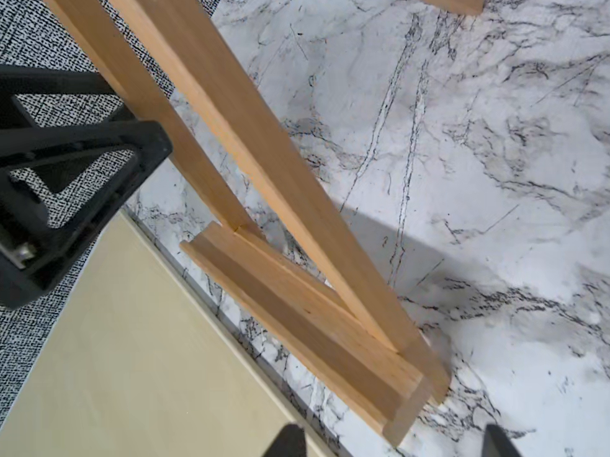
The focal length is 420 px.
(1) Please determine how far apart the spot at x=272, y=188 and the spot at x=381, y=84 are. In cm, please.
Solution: ~20.9 cm
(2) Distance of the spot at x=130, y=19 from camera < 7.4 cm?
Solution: no
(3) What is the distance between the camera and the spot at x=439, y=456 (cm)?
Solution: ~19.5 cm
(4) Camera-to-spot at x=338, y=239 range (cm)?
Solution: ~14.0 cm
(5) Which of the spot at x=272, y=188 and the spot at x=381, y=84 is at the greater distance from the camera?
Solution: the spot at x=381, y=84
